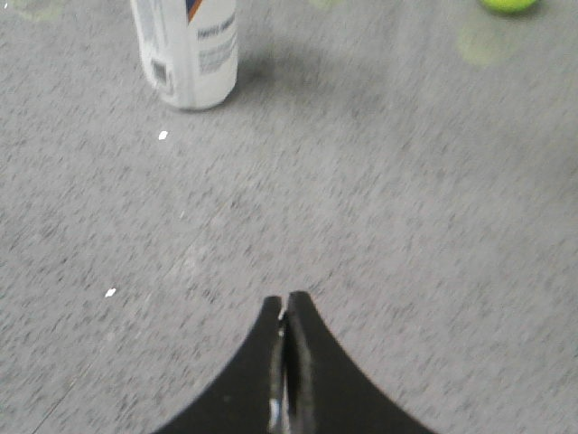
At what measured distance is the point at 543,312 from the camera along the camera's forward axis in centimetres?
26.1

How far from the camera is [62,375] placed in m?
0.23

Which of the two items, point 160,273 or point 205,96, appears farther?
point 205,96

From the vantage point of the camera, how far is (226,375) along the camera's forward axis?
7.7cm

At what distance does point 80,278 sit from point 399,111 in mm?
270

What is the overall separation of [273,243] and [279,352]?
199mm

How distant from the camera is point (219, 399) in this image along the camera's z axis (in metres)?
0.07

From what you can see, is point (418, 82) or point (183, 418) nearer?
point (183, 418)

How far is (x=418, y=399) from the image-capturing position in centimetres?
22.9

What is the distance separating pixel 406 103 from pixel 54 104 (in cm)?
29.1

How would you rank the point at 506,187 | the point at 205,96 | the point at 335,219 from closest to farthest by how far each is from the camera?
the point at 335,219, the point at 506,187, the point at 205,96

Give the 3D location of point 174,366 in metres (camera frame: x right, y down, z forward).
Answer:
(-0.058, 0.084, 0.235)

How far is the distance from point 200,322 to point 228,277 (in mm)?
32

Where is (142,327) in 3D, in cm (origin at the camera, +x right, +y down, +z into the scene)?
(-8.0, 6.7, 24.8)

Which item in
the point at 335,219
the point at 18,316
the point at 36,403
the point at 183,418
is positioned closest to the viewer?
the point at 183,418

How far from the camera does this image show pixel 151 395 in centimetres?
22.6

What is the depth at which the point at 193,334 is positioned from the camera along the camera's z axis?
0.25m

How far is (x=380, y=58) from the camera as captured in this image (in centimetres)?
42.0

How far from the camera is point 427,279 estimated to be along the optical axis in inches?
10.72

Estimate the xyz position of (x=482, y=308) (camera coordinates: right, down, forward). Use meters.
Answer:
(0.115, 0.060, 0.261)

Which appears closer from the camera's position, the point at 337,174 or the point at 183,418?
the point at 183,418

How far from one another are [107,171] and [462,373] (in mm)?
262

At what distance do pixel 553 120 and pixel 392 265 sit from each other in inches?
8.25
